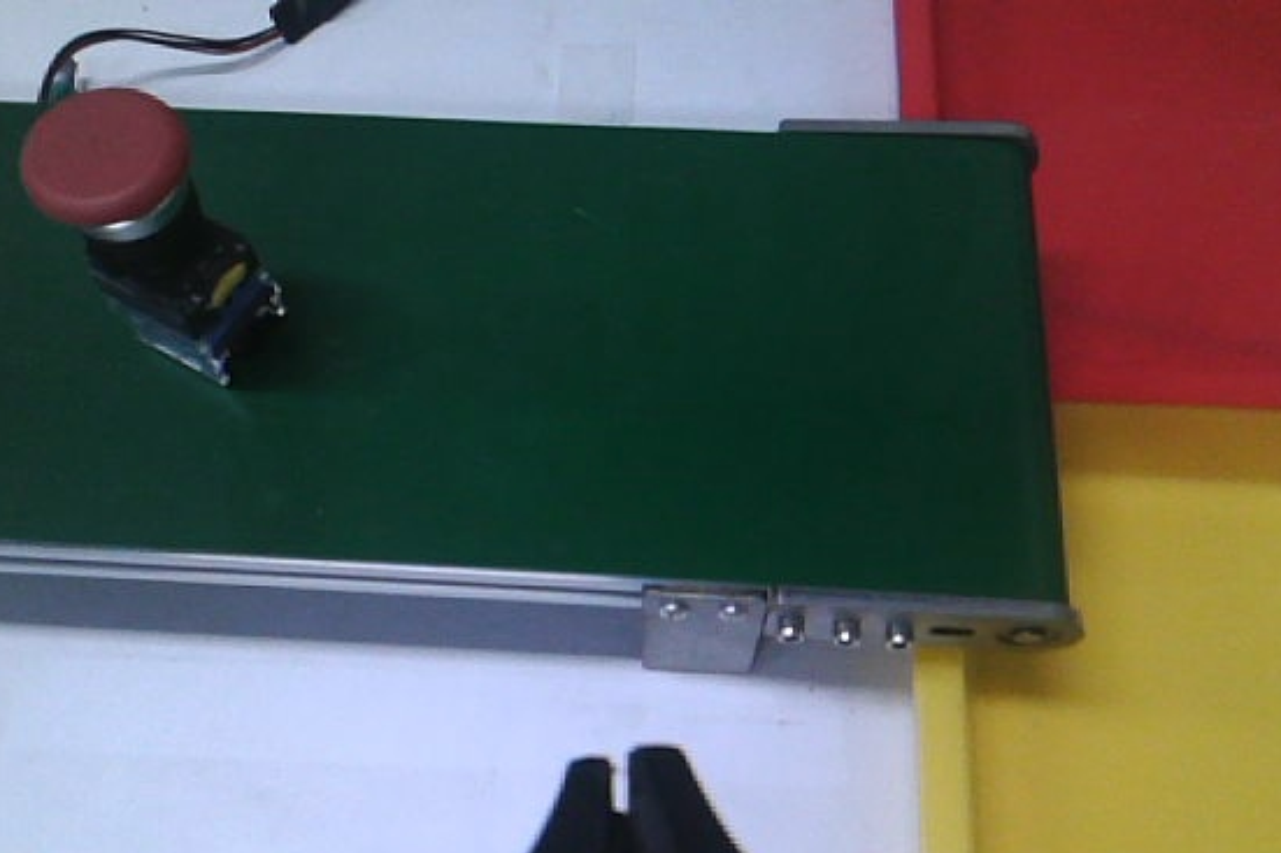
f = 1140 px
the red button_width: 0.036 m.
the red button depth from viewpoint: 0.260 m.
